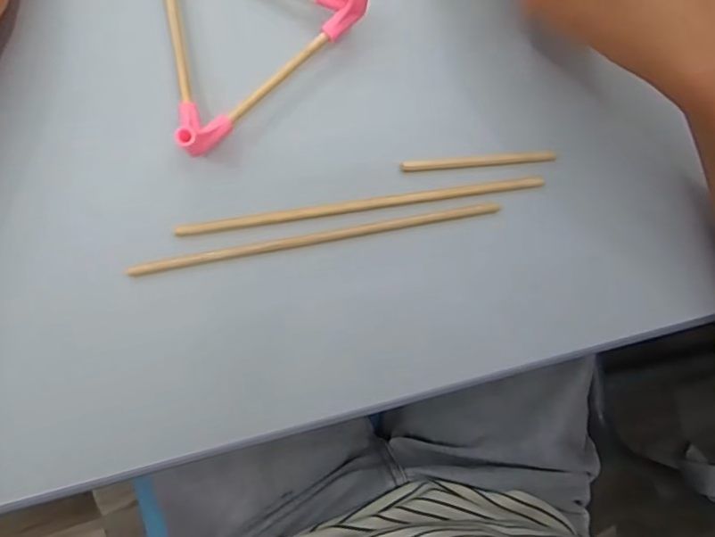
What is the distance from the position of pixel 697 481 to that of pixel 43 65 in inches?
31.85

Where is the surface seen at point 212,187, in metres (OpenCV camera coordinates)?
(-0.072, -0.040, 0.266)

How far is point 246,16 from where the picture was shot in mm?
265

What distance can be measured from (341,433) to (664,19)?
395 mm

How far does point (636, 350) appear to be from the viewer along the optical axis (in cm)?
109.8

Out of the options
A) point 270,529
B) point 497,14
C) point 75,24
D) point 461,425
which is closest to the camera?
point 75,24

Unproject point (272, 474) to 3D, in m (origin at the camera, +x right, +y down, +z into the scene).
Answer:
(-0.068, 0.165, 0.431)

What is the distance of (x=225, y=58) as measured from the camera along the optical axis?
0.265m

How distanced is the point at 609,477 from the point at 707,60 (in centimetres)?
98.1

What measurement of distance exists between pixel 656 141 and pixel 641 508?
0.916 metres

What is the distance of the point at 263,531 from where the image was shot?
42.6 centimetres

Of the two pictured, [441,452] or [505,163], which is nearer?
[505,163]

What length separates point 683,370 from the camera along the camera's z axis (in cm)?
101.6

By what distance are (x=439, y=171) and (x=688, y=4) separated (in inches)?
4.95

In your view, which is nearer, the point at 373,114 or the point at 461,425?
the point at 373,114

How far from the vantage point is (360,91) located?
273mm

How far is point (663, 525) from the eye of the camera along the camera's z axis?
0.956 m

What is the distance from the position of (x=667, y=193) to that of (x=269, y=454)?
0.336m

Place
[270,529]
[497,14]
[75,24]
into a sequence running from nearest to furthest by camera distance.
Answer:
[75,24] < [497,14] < [270,529]

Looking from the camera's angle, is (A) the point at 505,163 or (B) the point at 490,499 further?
(B) the point at 490,499

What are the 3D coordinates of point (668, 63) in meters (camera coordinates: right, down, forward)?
(0.131, -0.086, 0.226)

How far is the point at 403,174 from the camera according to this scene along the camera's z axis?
28.2cm

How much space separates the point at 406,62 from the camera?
279 millimetres
